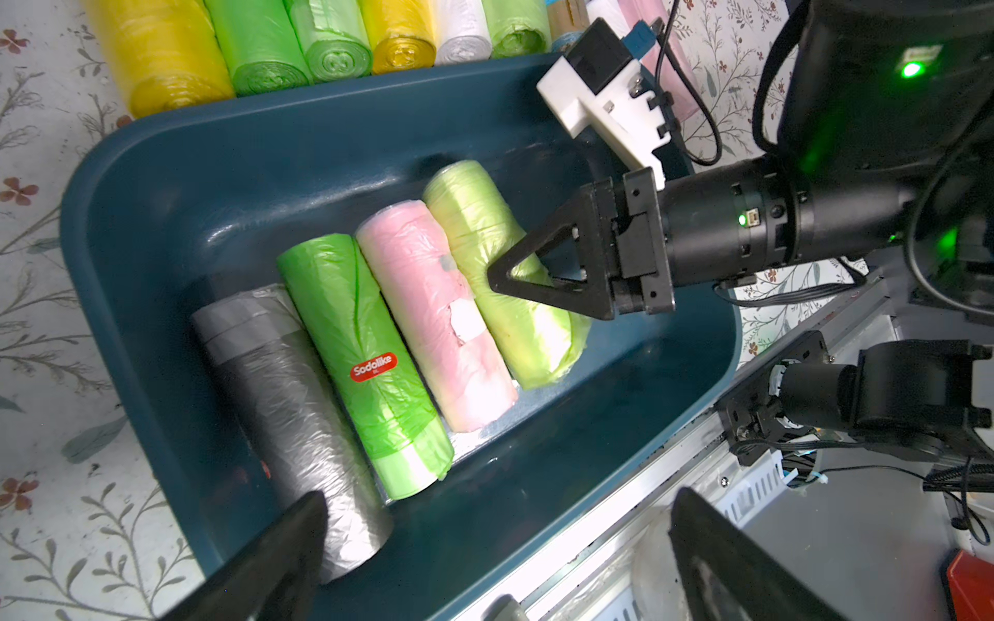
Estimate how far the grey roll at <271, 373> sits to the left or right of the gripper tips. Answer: 11.3 cm to the left
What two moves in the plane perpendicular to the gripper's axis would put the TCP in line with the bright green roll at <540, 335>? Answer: 2.7 cm to the right and 2.2 cm down
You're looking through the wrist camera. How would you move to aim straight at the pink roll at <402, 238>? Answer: 5.3 cm to the left and 3.3 cm up
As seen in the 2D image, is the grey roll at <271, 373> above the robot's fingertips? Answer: yes
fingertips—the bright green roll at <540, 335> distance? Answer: ~12.7 cm
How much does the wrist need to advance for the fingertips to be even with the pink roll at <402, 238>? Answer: ~13.0 cm
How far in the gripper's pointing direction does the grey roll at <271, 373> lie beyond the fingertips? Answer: ~8.0 cm
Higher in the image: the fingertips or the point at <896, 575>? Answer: the fingertips
